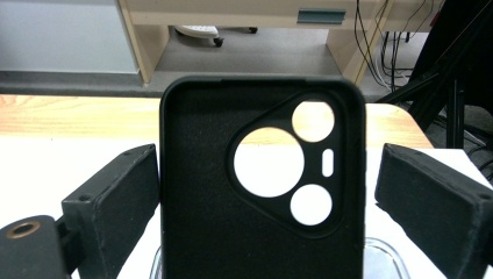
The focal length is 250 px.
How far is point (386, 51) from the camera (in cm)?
143.0
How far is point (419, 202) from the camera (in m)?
0.07
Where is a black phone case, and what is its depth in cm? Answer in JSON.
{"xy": [235, 236], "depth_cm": 10.2}
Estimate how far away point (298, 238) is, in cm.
10.3
